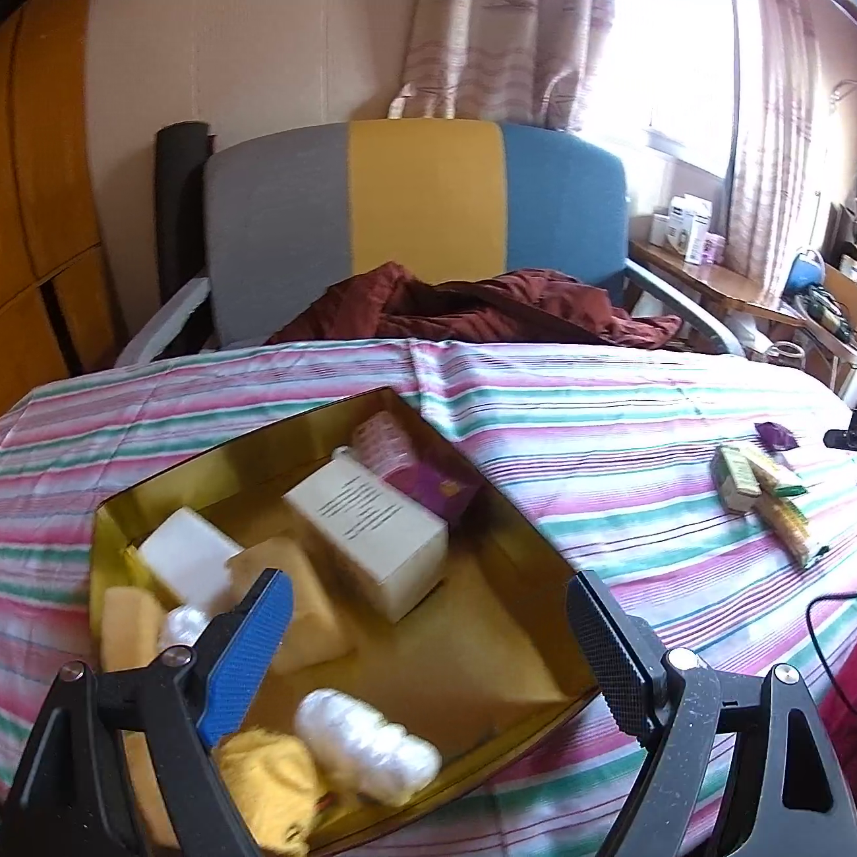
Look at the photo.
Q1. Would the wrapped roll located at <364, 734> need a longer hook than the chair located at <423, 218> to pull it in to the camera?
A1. no

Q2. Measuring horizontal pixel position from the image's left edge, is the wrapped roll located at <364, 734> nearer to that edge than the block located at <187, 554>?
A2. no

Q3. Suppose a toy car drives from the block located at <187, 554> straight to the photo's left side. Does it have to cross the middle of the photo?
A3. no

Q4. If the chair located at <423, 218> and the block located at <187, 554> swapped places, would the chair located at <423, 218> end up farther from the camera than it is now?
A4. no

